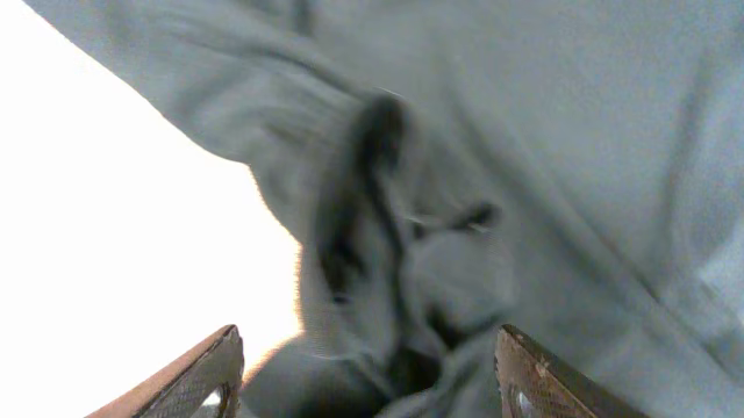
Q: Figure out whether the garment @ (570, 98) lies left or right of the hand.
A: right
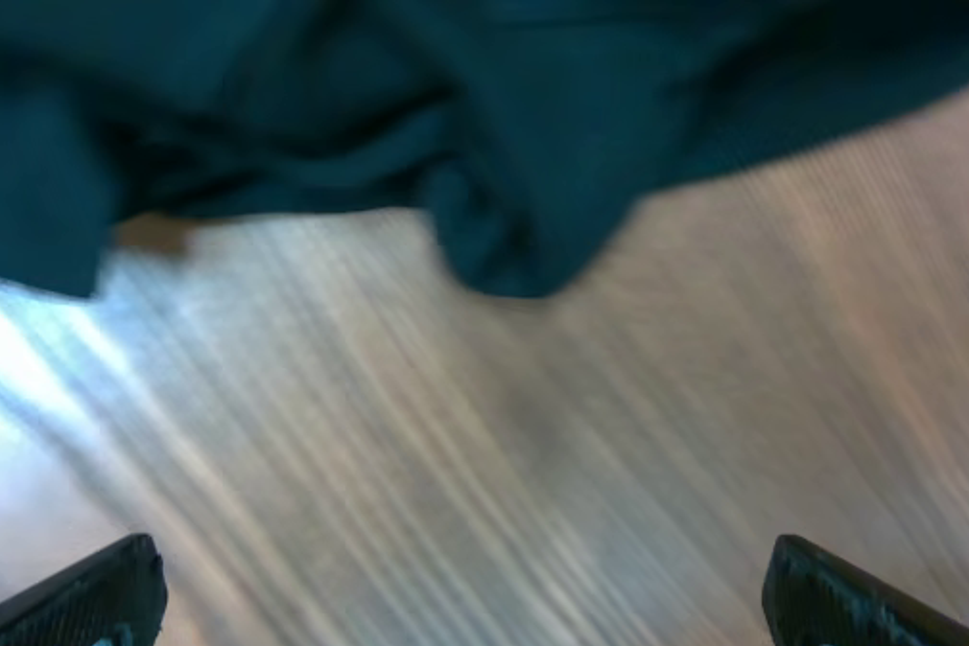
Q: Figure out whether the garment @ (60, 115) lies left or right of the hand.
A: left
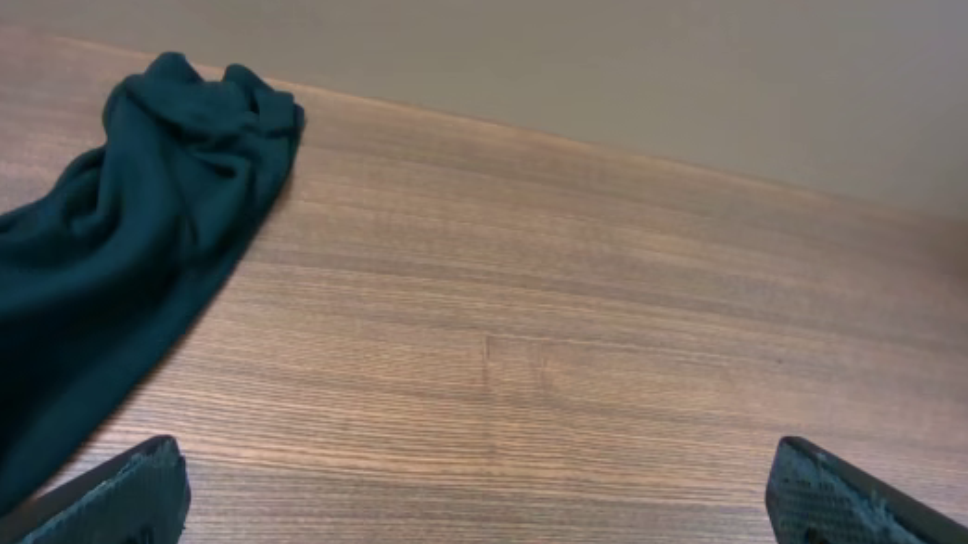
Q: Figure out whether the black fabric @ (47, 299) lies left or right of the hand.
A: left
